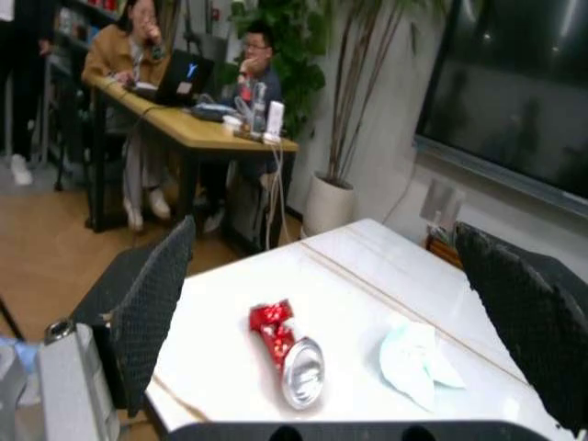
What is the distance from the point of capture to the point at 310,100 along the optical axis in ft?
9.269

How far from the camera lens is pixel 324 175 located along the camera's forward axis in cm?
260.4

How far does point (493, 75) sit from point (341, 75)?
39.84 inches

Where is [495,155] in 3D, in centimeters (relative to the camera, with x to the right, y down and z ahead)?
(133.3, -31.7, 192.7)

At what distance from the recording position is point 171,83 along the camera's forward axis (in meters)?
1.567

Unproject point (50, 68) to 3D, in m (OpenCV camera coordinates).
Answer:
(-1.782, -0.844, 2.183)

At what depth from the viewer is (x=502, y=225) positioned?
2.028m

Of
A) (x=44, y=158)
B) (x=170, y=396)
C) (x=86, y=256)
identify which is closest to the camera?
(x=170, y=396)

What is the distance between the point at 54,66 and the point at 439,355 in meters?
2.761

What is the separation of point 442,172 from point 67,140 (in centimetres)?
253.6

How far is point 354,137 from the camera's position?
7.969 ft

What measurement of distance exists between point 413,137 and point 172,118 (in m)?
1.687

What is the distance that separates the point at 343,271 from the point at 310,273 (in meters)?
0.082

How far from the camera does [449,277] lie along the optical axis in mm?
744

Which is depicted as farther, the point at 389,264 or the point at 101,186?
the point at 101,186

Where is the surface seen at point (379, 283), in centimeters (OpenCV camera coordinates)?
(18.1, 9.6, 60.9)

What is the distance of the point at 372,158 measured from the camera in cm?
255.6

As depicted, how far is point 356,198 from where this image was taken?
8.725 feet

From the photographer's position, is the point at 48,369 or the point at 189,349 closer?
the point at 48,369

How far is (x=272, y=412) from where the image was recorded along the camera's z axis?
1.026ft

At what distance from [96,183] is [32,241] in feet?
1.315

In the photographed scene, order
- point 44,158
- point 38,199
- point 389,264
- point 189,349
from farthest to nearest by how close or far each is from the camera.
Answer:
point 44,158 → point 38,199 → point 389,264 → point 189,349

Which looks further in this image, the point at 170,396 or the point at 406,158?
the point at 406,158
